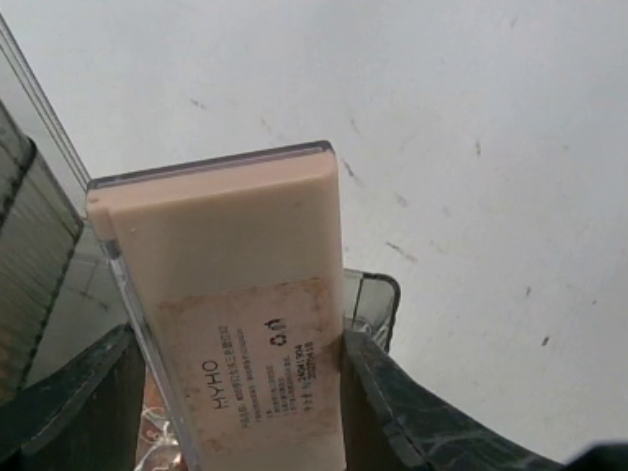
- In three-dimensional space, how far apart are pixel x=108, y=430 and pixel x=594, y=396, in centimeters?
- 21.3 centimeters
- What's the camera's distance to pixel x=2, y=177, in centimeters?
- 15.7 centimeters
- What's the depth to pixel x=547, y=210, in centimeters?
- 29.0 centimeters
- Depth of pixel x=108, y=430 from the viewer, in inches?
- 4.2 inches
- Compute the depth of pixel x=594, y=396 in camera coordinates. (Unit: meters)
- 0.258 meters
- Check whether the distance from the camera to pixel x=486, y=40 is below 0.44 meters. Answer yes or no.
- yes
